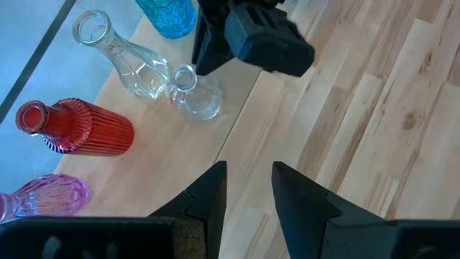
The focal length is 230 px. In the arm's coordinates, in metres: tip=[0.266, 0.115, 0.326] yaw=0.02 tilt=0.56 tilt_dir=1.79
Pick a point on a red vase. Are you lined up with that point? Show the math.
Red vase: at (82, 129)
Where the gripper would land: (259, 177)
Gap right in the image ~ -0.172 m
Gap up in the image ~ 0.045 m
Image right, in the arm's axes = (cos(yaw), sin(yaw)) = (cos(0.02), sin(0.02)) = (1.000, 0.020)
Image up, in the arm's axes = (-sin(yaw), cos(yaw)) = (-0.020, 1.000)
Move = gap right * image right + gap up * image up = -0.172 * (1.000, 0.020) + 0.045 * (-0.020, 1.000) = (-0.173, 0.042) m
Target = tip + move = (0.266, 0.115) + (-0.173, 0.042) = (0.093, 0.157) m
Distance to move = sqrt((-0.173)**2 + 0.042**2) = 0.178 m
Lined up (within 0.02 m)? 0.178 >= 0.02, so no
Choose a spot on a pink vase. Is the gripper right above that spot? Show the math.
Pink vase: at (53, 195)
Where the gripper would land: (259, 177)
Gap right in the image ~ -0.226 m
Gap up in the image ~ -0.021 m
Image right, in the arm's axes = (cos(yaw), sin(yaw)) = (cos(0.02), sin(0.02)) = (1.000, 0.020)
Image up, in the arm's axes = (-sin(yaw), cos(yaw)) = (-0.020, 1.000)
Move = gap right * image right + gap up * image up = -0.226 * (1.000, 0.020) + (-0.021) * (-0.020, 1.000) = (-0.226, -0.026) m
Target = tip + move = (0.266, 0.115) + (-0.226, -0.026) = (0.040, 0.089) m
Distance to move = sqrt((-0.226)**2 + (-0.026)**2) = 0.227 m
Lined up (within 0.02 m)? 0.227 >= 0.02, so no
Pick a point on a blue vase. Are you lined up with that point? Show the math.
Blue vase: at (169, 14)
Where the gripper would land: (259, 177)
Gap right in the image ~ -0.103 m
Gap up in the image ~ 0.197 m
Image right, in the arm's axes = (cos(yaw), sin(yaw)) = (cos(0.02), sin(0.02)) = (1.000, 0.020)
Image up, in the arm's axes = (-sin(yaw), cos(yaw)) = (-0.020, 1.000)
Move = gap right * image right + gap up * image up = -0.103 * (1.000, 0.020) + 0.197 * (-0.020, 1.000) = (-0.107, 0.195) m
Target = tip + move = (0.266, 0.115) + (-0.107, 0.195) = (0.159, 0.310) m
Distance to move = sqrt((-0.107)**2 + 0.195**2) = 0.222 m
Lined up (within 0.02 m)? 0.222 >= 0.02, so no
